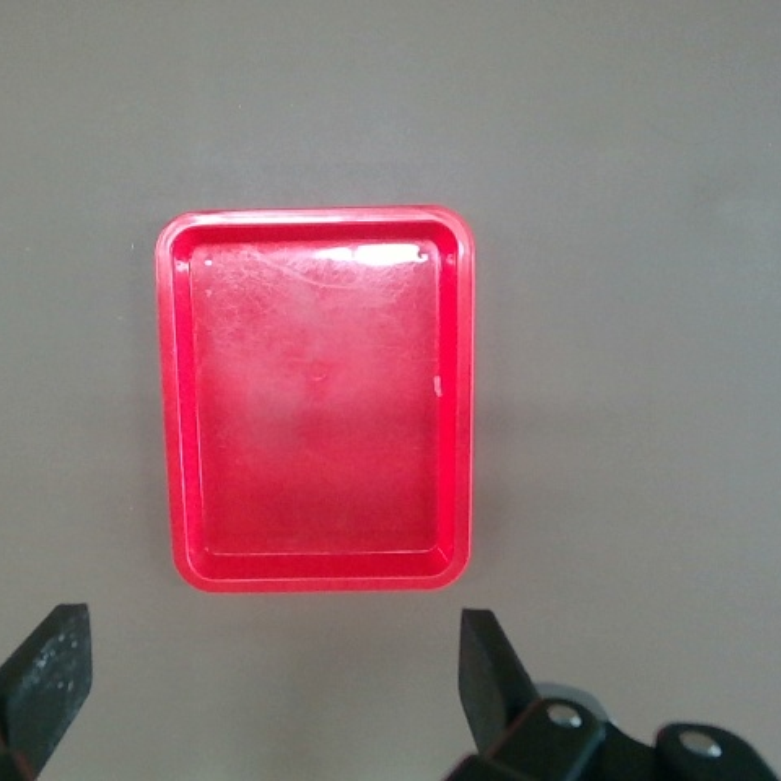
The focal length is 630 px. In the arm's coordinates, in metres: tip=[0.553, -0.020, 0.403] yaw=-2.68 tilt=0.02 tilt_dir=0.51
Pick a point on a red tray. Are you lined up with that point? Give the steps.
Red tray: pixel (316, 401)
Where the gripper would land: (317, 406)
Error right in the image: about -0.001 m
Error up in the image: about 0.005 m
Image right, in the arm's axes = (cos(yaw), sin(yaw)) = (cos(-2.68), sin(-2.68)) = (-0.895, -0.445)
Image up, in the arm's axes = (-sin(yaw), cos(yaw)) = (0.445, -0.895)
Move = error right * image right + error up * image up = -0.001 * (-0.895, -0.445) + 0.005 * (0.445, -0.895) = (0.003, -0.004) m
Target = tip + move = (0.553, -0.020) + (0.003, -0.004) = (0.556, -0.024) m
Distance to move = sqrt(0.003^2 + (-0.004)^2) = 0.005 m
Lined up (within 0.02 m)? 0.005 < 0.02, so yes
